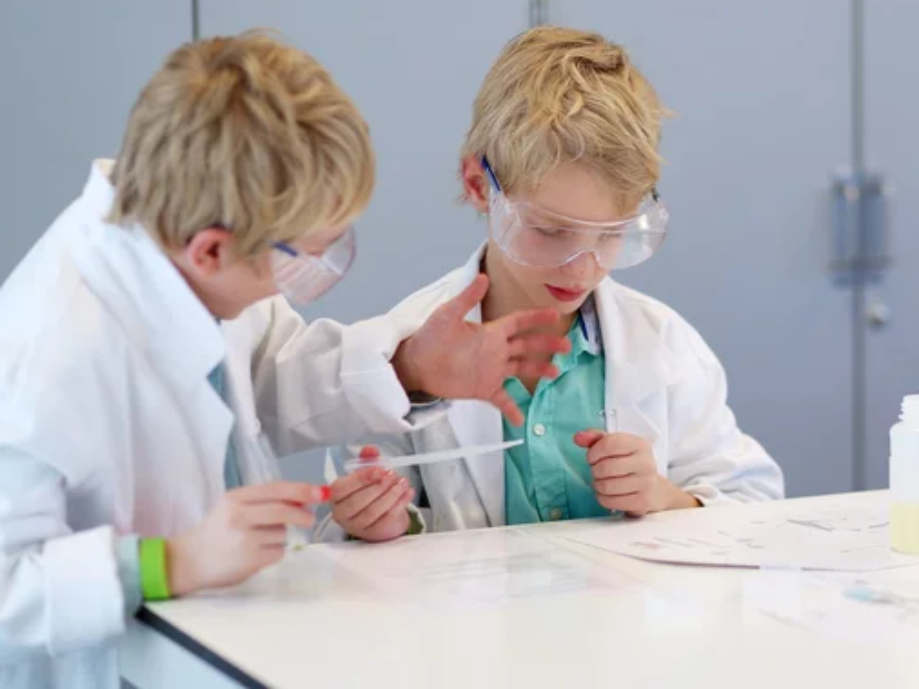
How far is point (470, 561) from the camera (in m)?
1.909
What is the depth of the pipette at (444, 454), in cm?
206.7
